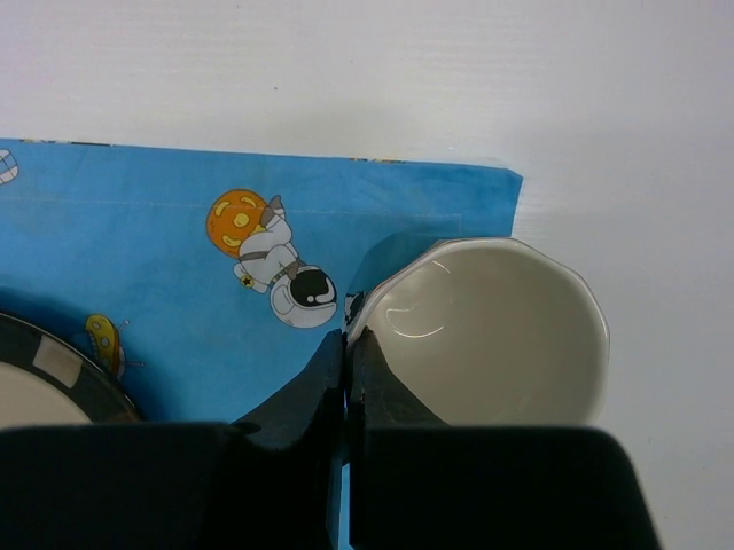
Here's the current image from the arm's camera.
The surface at <567, 262> has a depth from the camera of 25.8 centimeters.
Comparing how far the surface at <336, 80> and the surface at <708, 355> are from the camera, the nearer is the surface at <336, 80>.
From the viewpoint of this photo, the surface at <583, 276> is 25.9 centimeters away.
The camera's distance to the surface at <613, 47> comes out to 23.9 centimeters.
The estimated depth of the surface at <94, 119> from the camera is 23.0 centimeters.
The distance between the lens and the surface at <364, 173> is 24.2 centimeters.
In the real scene, the surface at <708, 355> and the surface at <567, 262> are separated by 11.0 centimeters, point to point.
